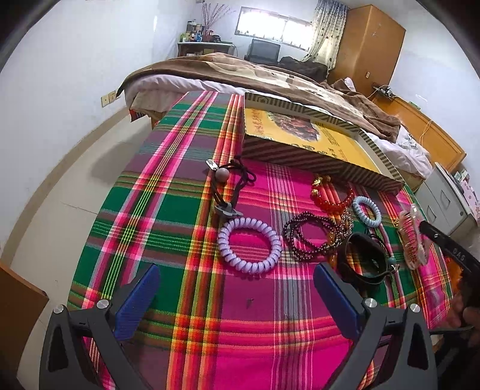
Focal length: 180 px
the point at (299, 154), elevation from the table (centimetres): 2.4
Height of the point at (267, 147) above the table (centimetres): 2.4
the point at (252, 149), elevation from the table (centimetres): 1.7
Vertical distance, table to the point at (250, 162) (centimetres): 0.0
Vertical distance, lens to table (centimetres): 13.5
